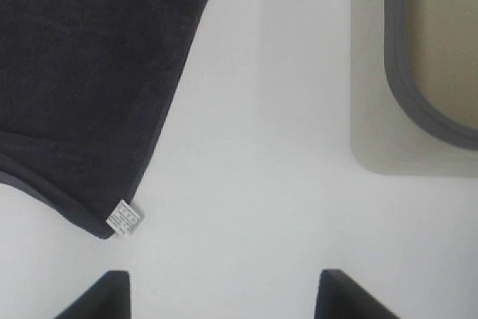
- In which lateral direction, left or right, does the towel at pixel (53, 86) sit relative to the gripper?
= left
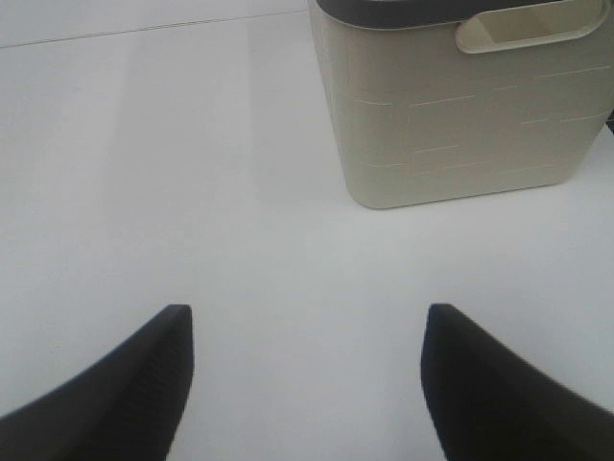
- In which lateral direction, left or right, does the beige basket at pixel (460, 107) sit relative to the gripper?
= right
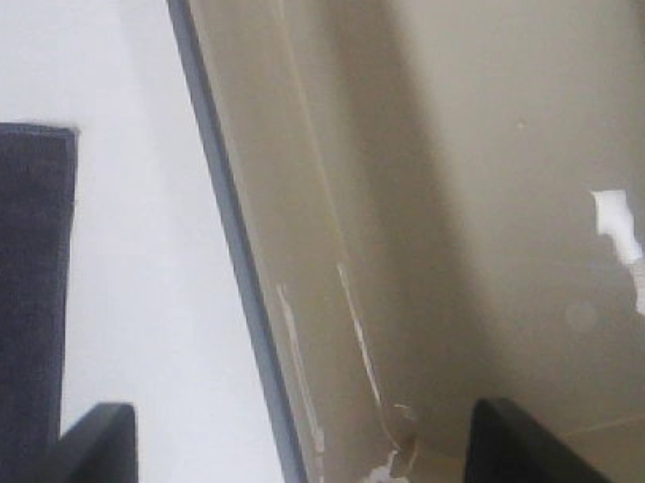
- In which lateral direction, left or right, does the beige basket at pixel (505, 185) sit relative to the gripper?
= right
